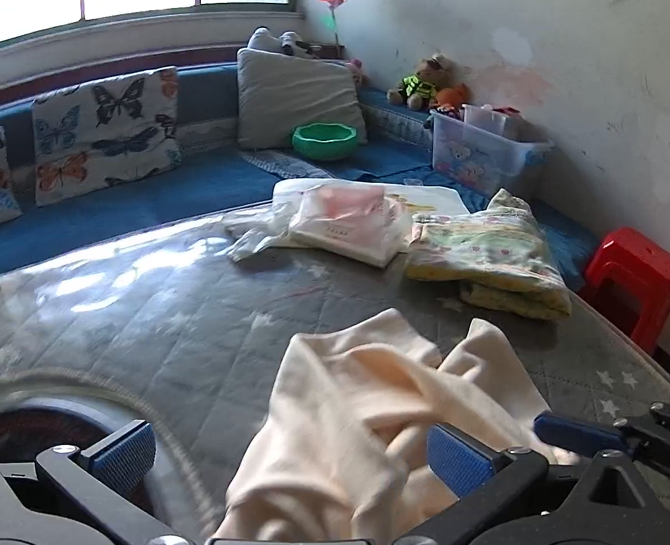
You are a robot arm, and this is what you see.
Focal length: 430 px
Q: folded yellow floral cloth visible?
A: Yes.
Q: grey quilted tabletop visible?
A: Yes.
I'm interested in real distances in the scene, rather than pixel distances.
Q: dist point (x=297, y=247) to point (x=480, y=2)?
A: 168.7 centimeters.
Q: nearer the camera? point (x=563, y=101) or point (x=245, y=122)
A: Point (x=563, y=101).
